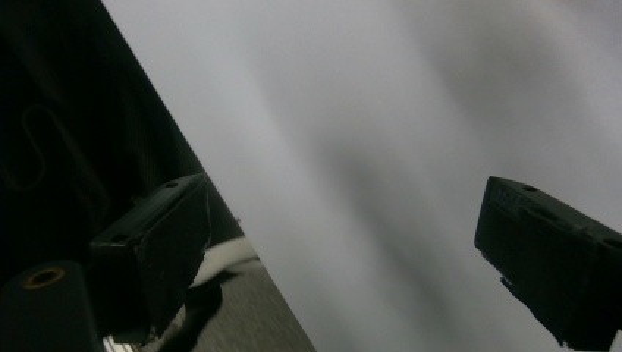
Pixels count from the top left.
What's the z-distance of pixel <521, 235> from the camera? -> 72 mm or so.
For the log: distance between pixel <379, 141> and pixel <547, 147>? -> The distance is about 76 mm.
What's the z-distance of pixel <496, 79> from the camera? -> It's roughly 146 mm from the lens.
